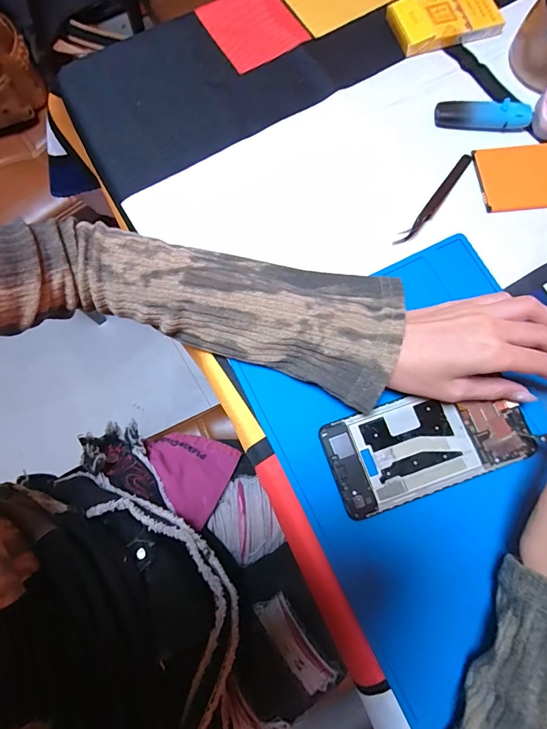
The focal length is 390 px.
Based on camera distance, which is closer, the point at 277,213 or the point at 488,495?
the point at 488,495

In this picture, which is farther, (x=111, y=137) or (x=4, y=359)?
(x=4, y=359)

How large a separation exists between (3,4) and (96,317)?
2.186 feet

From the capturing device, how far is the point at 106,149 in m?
0.359

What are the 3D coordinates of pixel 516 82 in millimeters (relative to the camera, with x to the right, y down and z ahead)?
(234, -272, 381)

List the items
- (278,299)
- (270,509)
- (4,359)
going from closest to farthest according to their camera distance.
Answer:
(278,299), (270,509), (4,359)

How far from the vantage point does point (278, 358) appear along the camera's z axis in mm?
296

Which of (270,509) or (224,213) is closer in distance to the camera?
(270,509)

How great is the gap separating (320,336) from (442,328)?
0.082 meters

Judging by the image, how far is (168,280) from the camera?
0.907ft

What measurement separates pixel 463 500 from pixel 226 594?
0.235m

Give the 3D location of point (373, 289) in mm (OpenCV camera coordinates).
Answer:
(77, -58, 304)

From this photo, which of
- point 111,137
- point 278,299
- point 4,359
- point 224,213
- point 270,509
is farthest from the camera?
point 4,359

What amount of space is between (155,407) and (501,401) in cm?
92.4

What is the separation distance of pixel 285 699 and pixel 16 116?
0.961m

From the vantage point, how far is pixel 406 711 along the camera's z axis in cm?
26.2

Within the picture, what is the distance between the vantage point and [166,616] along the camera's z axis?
350mm

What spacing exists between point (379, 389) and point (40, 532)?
0.955ft

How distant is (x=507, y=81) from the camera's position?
1.257ft

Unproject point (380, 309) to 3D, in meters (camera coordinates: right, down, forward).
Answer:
(0.078, -0.040, 0.288)

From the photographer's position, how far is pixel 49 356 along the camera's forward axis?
1097 mm

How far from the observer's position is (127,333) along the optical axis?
1126 millimetres

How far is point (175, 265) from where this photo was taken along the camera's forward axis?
28.0 centimetres
